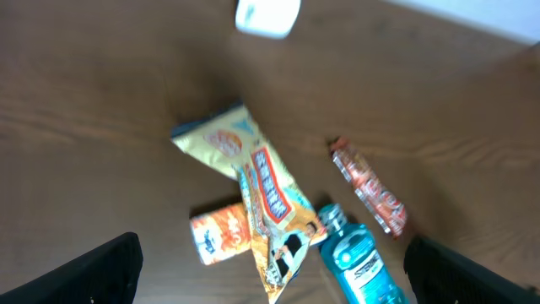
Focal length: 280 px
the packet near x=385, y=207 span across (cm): 4.1
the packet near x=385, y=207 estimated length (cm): 16.4
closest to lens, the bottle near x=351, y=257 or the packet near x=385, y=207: bottle
